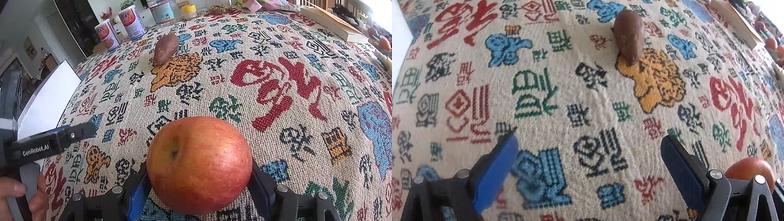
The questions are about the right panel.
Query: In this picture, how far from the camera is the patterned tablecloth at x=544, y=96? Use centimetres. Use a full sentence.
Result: Relative to the camera, the patterned tablecloth at x=544, y=96 sits at a depth of 16.9cm.
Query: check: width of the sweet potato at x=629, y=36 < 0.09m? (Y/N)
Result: Y
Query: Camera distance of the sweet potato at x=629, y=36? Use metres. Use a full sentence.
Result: Along the camera's viewing axis, the sweet potato at x=629, y=36 is 0.196m out.
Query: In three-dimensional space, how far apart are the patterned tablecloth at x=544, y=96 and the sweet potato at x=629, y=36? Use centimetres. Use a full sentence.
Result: In the real scene, the patterned tablecloth at x=544, y=96 and the sweet potato at x=629, y=36 are separated by 11.4cm, point to point.
